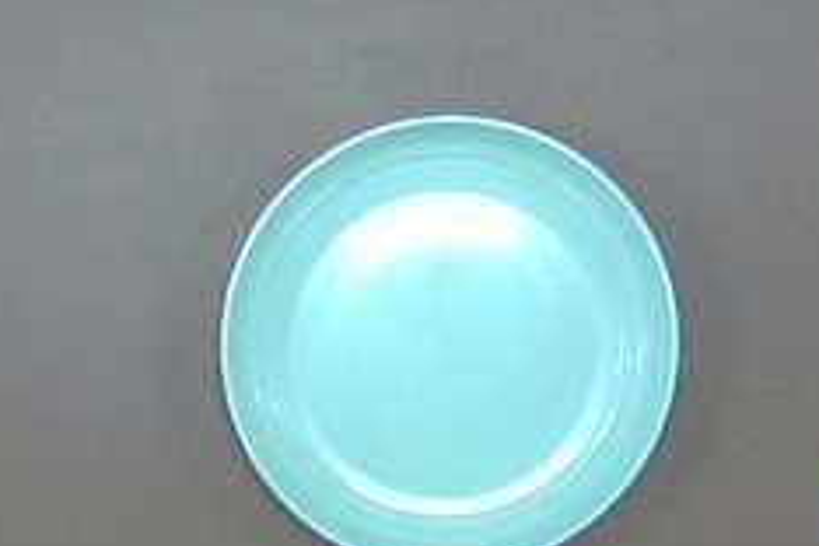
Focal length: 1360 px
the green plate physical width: 196 millimeters
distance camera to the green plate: 603 millimeters
